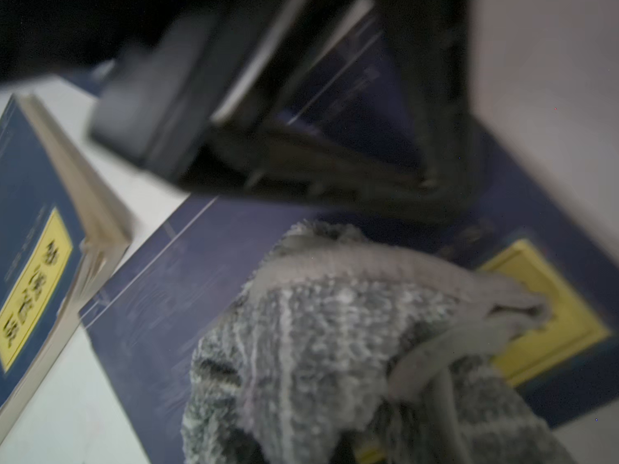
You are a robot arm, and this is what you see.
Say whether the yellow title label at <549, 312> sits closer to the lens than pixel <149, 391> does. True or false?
true
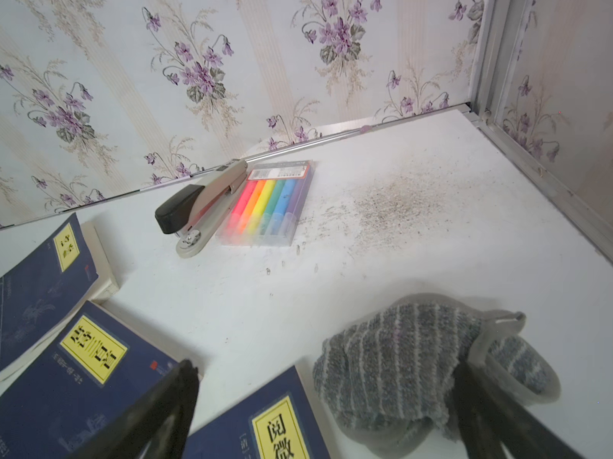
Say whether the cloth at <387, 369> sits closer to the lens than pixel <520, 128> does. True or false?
true
